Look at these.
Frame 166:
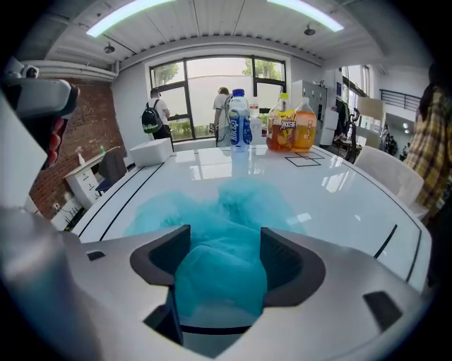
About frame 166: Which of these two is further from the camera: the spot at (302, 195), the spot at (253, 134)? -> the spot at (253, 134)
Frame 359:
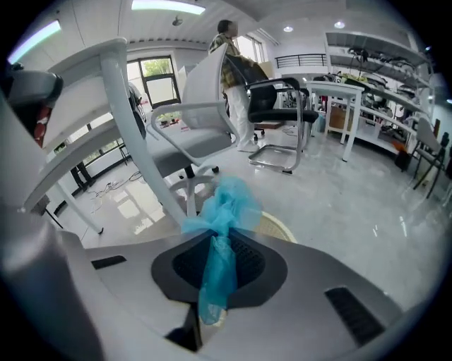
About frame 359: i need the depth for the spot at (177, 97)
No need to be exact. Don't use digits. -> two hundred seventy-four centimetres
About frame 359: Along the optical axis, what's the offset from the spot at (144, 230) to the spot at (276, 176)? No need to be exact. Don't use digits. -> twenty-one centimetres
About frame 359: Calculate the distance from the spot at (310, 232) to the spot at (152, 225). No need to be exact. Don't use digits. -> ninety-five centimetres
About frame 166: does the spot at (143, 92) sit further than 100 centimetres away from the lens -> yes
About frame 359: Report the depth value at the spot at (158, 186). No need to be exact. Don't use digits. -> thirty-two centimetres
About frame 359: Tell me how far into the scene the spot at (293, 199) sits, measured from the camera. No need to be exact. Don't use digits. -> fifty-eight centimetres
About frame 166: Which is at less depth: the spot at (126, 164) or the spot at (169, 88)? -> the spot at (169, 88)
